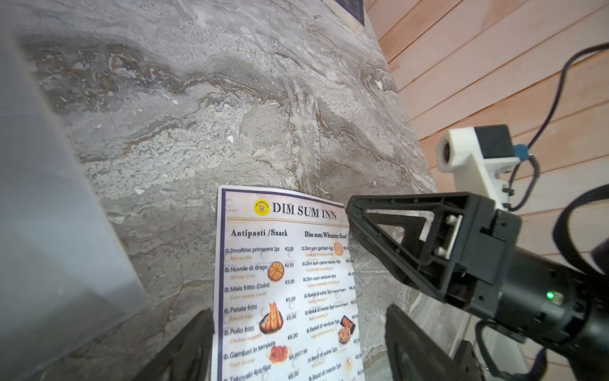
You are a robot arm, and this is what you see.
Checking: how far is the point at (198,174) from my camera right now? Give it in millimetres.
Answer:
158
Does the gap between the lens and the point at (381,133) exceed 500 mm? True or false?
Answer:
false
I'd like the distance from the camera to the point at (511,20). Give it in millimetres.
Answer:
352
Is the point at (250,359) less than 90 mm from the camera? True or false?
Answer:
false
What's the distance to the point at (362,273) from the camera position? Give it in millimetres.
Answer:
230
